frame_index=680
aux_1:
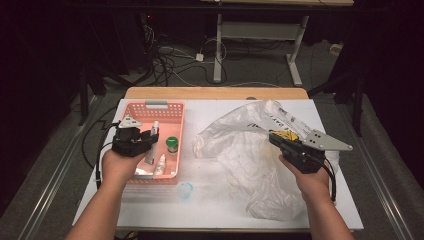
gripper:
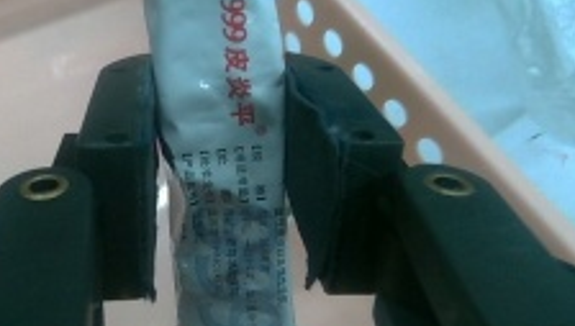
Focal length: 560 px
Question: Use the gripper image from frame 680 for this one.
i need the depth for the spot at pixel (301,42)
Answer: 19.3 cm

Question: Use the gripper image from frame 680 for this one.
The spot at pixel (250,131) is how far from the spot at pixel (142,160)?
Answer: 2.5 cm

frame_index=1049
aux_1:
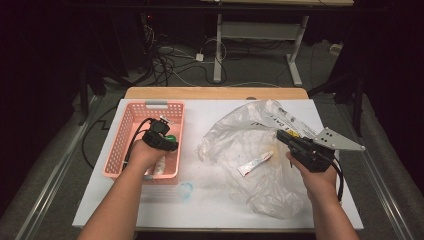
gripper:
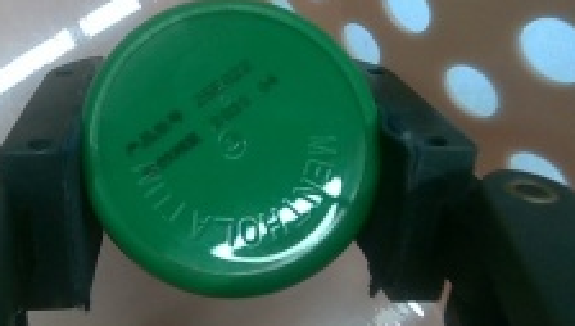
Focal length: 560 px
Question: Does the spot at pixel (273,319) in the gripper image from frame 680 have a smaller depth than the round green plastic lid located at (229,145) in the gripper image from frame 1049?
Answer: Nope

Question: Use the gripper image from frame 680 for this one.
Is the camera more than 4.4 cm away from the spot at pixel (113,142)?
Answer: Yep

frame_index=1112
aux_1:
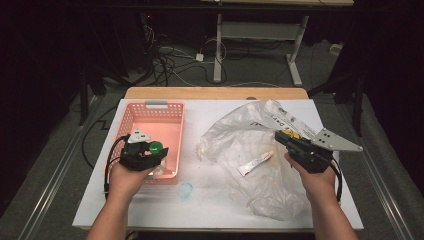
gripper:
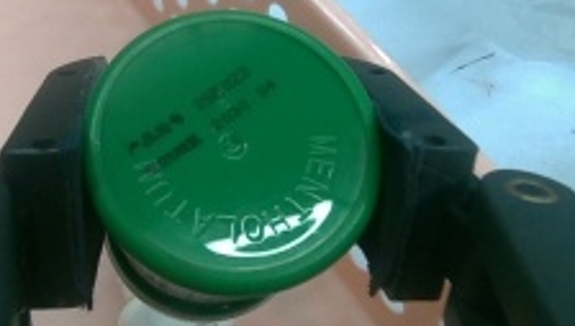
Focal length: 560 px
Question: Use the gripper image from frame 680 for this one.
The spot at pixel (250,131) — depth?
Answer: 9.8 cm

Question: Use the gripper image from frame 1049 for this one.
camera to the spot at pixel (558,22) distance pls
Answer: 6.7 cm

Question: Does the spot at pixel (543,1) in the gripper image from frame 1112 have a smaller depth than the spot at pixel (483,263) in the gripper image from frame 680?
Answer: Nope

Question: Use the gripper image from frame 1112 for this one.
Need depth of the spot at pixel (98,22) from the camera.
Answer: 22.2 cm

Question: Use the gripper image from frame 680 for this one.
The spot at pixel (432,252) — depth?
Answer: 7.1 cm

